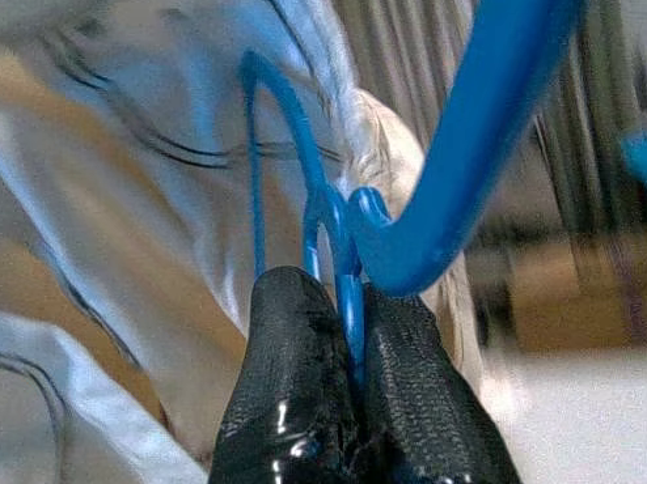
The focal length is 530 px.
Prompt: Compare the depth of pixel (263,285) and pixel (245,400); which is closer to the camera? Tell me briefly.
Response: Pixel (245,400), I think.

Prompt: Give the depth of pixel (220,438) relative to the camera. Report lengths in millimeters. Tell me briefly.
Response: Roughly 63mm from the viewpoint.

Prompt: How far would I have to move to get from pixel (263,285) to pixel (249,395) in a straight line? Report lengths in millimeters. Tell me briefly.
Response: Straight line: 25mm.

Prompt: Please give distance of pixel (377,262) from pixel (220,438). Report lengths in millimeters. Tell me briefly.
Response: About 31mm.

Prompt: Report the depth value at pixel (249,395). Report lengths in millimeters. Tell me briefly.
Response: Looks like 64mm.

